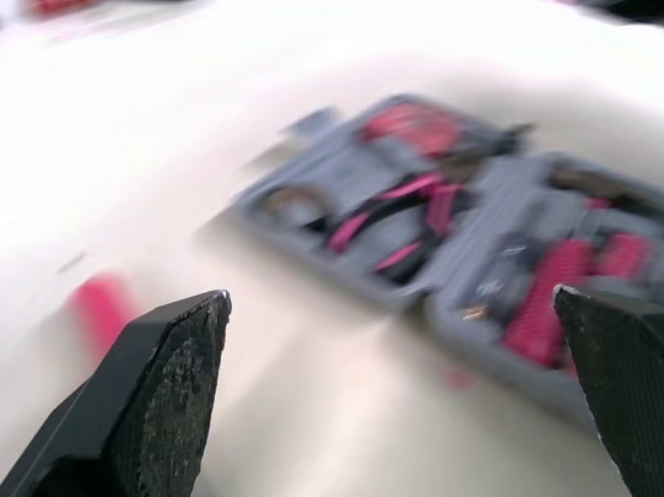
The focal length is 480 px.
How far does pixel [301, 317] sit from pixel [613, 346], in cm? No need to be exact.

16 cm

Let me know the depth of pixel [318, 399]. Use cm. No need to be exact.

20 cm

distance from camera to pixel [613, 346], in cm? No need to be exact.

8 cm

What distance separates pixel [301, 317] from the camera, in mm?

223 mm

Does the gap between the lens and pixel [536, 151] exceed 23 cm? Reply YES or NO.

YES

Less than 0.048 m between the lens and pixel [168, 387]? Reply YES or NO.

NO

